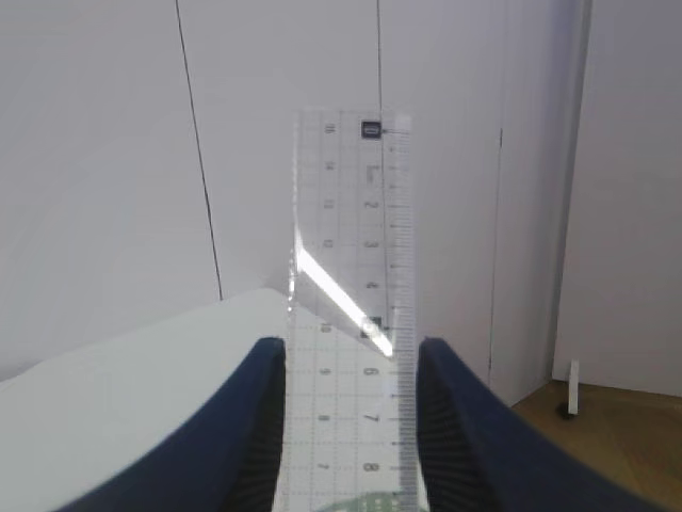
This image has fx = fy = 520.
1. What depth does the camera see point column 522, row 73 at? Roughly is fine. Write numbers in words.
four feet
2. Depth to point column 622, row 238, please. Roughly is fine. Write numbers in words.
five feet
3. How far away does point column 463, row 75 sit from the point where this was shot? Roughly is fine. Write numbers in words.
four feet
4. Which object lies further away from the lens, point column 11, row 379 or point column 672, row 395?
point column 672, row 395
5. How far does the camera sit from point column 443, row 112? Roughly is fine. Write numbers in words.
four feet
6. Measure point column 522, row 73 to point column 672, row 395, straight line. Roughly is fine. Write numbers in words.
four feet
